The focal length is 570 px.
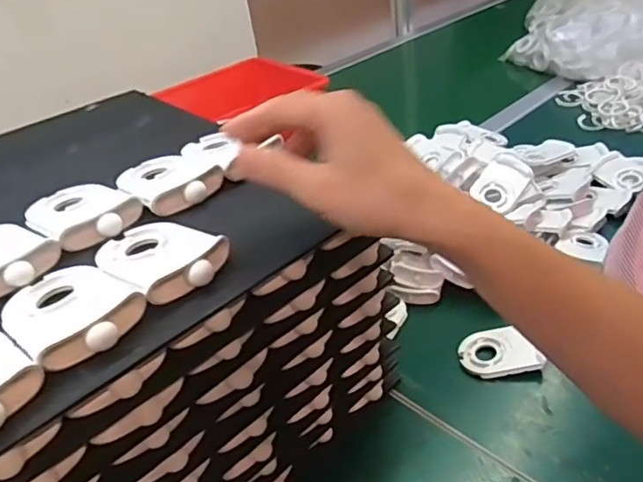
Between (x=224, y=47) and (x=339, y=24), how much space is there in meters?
0.998

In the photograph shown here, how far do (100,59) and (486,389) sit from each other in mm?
1166

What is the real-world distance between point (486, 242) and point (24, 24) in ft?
4.015

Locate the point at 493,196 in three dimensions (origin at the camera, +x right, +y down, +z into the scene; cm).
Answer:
(21.8, -5.5, 68.3)

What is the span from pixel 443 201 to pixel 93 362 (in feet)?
0.653

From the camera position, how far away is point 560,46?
1.091 m

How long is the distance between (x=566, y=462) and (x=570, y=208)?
34.7 centimetres

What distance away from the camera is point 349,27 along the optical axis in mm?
2327

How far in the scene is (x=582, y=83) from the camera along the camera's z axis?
1.032 m

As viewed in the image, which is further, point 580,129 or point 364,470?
point 580,129

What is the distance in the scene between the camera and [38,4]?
1.239 metres

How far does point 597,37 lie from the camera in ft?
3.587

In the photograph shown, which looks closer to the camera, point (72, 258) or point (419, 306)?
point (72, 258)

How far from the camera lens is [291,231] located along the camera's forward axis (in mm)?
373

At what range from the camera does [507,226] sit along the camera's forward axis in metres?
0.289

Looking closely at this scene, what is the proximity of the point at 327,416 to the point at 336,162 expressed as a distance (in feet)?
0.833

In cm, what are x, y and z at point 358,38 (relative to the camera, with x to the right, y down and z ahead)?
(17.2, -81.5, 234.4)

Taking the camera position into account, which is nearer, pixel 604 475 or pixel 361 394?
pixel 604 475

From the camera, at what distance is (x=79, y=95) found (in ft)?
4.398

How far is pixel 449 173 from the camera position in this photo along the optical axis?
0.707m

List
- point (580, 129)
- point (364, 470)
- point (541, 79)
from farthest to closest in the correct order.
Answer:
point (541, 79) > point (580, 129) > point (364, 470)

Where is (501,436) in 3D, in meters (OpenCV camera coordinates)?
(0.160, 0.173, 0.472)

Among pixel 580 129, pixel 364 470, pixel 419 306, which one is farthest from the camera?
pixel 580 129
